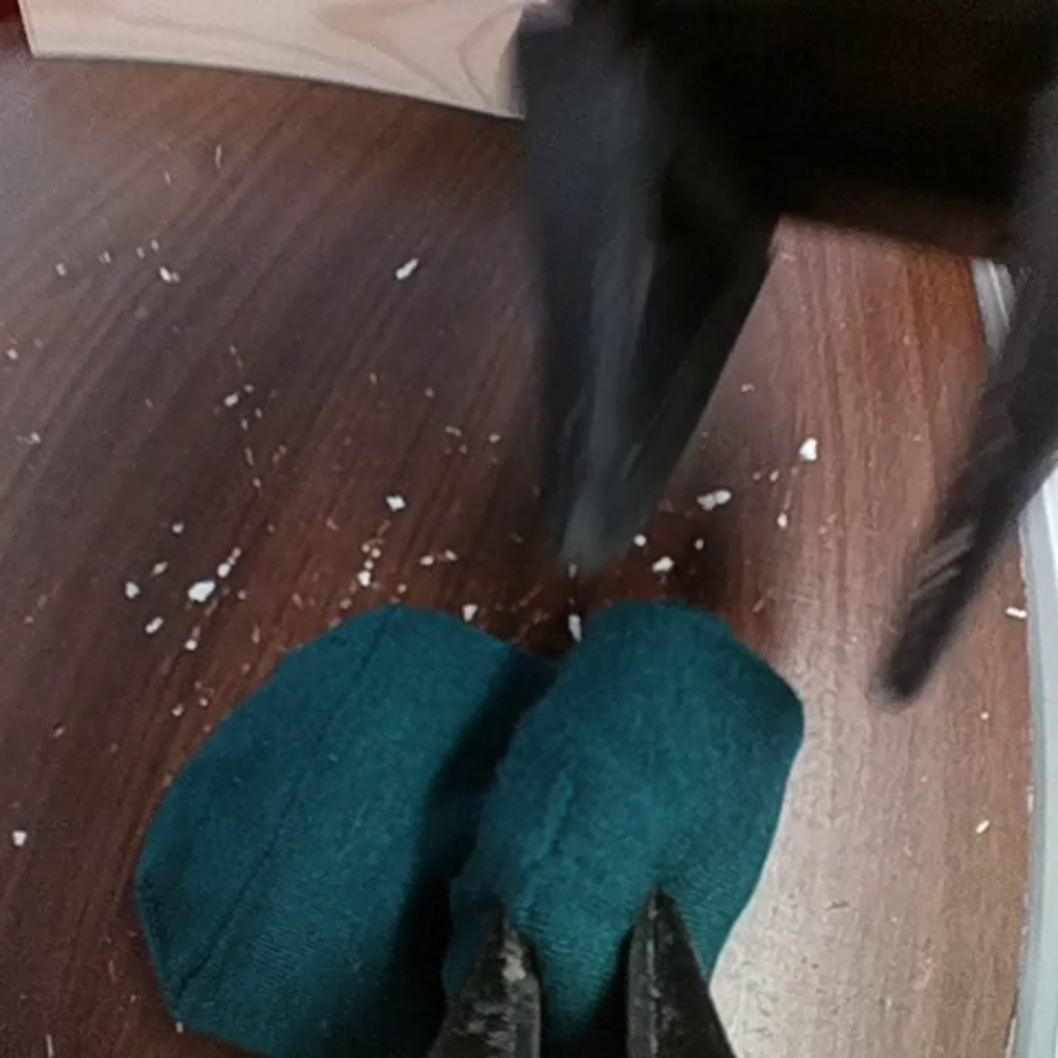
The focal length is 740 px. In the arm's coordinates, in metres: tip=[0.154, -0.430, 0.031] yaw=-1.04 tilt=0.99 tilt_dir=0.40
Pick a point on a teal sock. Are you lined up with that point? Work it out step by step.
Teal sock: pixel (490, 816)
Where the gripper would land, going straight down: (557, 933)
Offset right in the image ≈ -0.013 m
Offset up in the image ≈ 0.015 m
Image right, in the arm's axes = (cos(yaw), sin(yaw)) = (cos(-1.04), sin(-1.04)) = (0.506, -0.862)
Image up, in the arm's axes = (-sin(yaw), cos(yaw)) = (0.862, 0.506)
Move = offset right × image right + offset up × image up = -0.013 × (0.506, -0.862) + 0.015 × (0.862, 0.506) = (0.006, 0.019) m
Goal = tip + move = (0.154, -0.430) + (0.006, 0.019) = (0.160, -0.411) m
Distance to move = √(0.006² + 0.019²) = 0.01992 m
Lined up (within 0.02 m)? 0.01992 < 0.02, so yes
